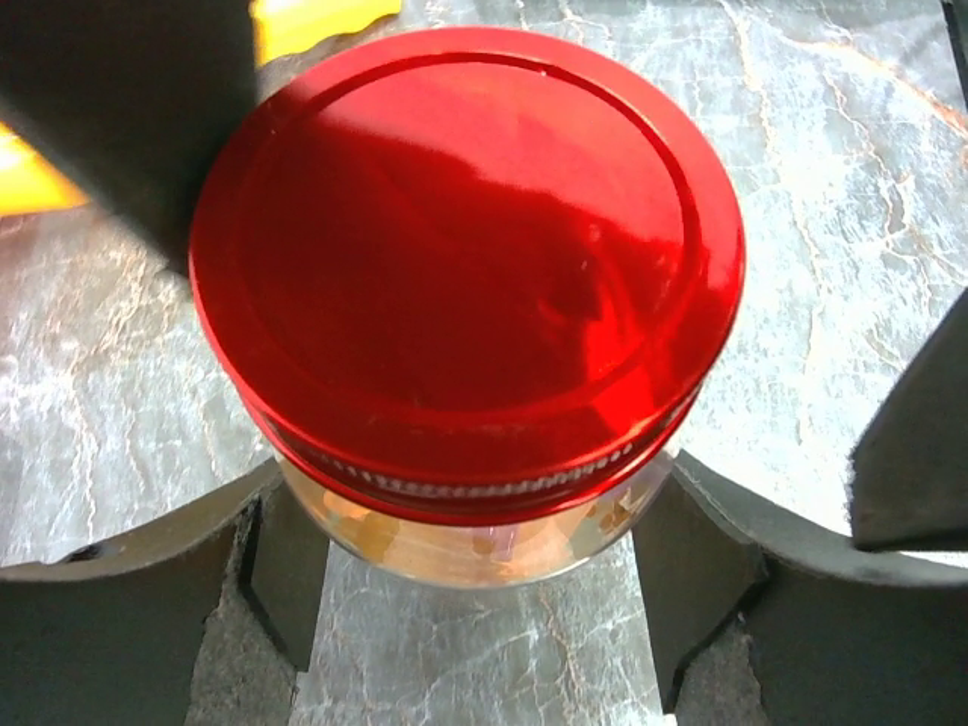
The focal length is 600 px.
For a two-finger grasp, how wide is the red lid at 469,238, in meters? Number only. 0.064
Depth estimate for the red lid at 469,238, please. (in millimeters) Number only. 70
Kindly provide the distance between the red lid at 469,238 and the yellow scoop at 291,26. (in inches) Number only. 8.9
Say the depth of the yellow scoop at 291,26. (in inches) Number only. 9.5
